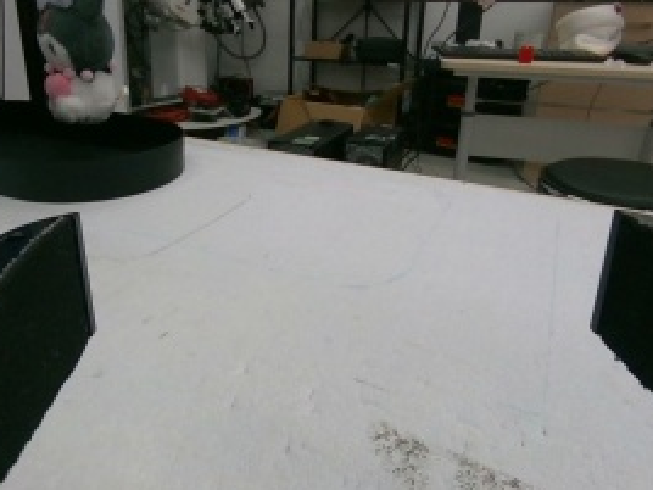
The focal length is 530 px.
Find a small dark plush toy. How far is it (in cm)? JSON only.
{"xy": [74, 32], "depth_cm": 42.1}
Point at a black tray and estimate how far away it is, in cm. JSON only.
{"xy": [32, 169], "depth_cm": 36.1}
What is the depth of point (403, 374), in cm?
20.4
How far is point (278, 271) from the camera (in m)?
0.281
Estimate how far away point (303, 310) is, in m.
0.246
